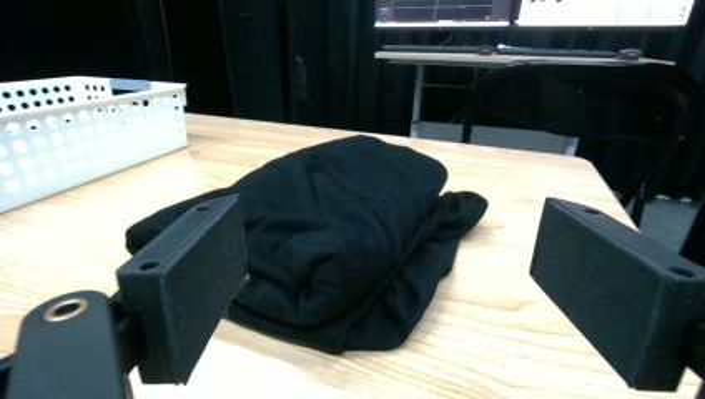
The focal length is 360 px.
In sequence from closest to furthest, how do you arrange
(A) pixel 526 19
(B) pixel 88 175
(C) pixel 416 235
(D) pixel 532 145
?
(C) pixel 416 235 → (B) pixel 88 175 → (A) pixel 526 19 → (D) pixel 532 145

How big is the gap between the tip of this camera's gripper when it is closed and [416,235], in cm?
13.8

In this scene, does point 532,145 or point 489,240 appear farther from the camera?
point 532,145

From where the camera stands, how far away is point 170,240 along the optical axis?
2.75 inches

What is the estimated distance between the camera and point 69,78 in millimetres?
515

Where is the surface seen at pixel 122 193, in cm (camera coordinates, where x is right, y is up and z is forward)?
(-22.7, 0.5, 35.5)

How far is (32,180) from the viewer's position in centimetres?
32.5

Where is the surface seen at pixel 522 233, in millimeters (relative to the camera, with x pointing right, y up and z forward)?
(139, -28, 292)

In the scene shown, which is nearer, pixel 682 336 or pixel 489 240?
pixel 682 336

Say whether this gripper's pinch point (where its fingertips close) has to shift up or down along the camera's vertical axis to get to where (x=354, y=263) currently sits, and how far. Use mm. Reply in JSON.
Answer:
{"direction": "down", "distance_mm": 25}

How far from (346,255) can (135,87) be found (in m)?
0.49

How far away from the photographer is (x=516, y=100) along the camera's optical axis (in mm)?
783

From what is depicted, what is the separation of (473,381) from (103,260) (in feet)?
0.82

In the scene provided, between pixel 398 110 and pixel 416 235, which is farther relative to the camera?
pixel 398 110

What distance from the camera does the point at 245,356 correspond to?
179 millimetres

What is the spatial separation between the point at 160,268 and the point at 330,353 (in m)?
0.14

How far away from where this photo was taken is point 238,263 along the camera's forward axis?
8.9 cm

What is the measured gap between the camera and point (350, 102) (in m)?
2.21

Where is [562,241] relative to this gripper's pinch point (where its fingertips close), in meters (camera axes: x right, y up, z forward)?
(0.039, -0.003, -0.031)

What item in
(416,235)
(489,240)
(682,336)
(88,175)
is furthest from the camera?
(88,175)

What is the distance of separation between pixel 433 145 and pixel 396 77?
168.6cm

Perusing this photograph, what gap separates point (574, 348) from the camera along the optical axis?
186 mm

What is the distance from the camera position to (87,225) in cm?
29.7

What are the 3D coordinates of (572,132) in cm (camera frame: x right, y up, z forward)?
(47.7, 14.5, 77.6)

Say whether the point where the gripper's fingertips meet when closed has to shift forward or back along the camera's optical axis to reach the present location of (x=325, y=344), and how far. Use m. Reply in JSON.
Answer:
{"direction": "forward", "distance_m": 0.064}

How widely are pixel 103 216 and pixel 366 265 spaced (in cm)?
25.5

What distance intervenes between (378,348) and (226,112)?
61.06 inches
